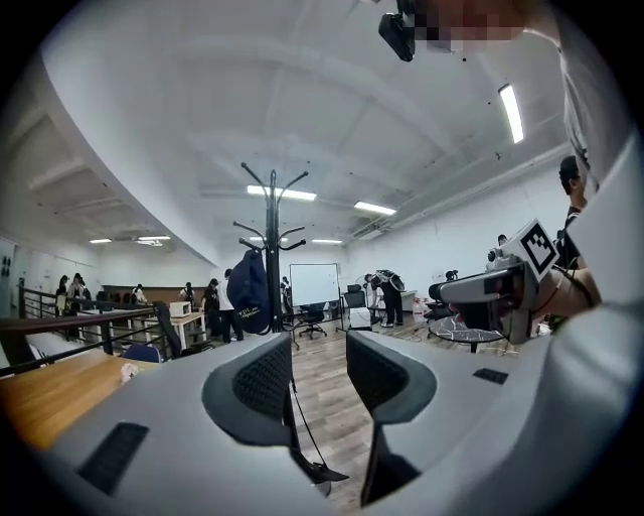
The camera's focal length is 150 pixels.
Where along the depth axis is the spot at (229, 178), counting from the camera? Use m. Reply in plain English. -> About 2.77 meters.
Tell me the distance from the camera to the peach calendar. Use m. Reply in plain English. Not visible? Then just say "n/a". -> n/a
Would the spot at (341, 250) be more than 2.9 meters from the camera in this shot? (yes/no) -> yes
